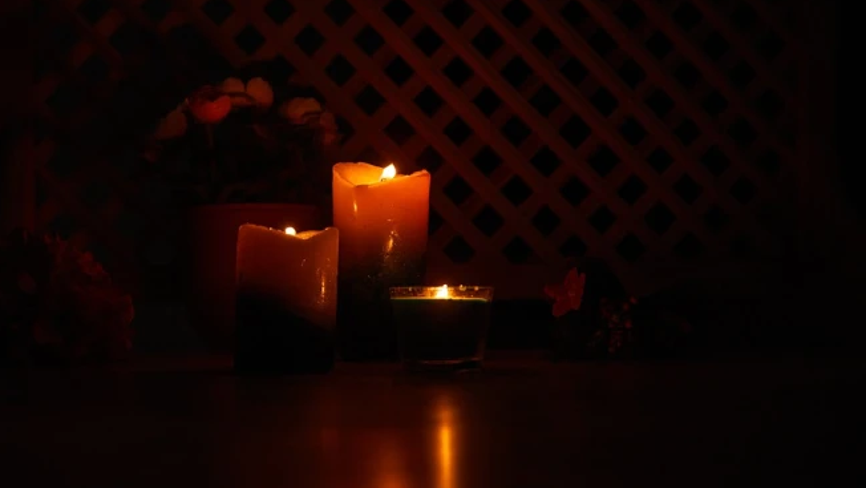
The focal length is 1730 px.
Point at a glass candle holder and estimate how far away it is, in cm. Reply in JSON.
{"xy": [441, 325], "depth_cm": 124.1}
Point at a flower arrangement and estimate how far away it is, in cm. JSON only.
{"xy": [246, 144], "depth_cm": 151.2}
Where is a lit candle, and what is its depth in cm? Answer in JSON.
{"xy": [376, 250], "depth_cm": 135.1}
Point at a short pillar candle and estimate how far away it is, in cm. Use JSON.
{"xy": [286, 299], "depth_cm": 123.5}
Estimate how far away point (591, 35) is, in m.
1.816
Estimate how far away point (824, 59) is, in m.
1.784
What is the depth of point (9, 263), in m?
1.338
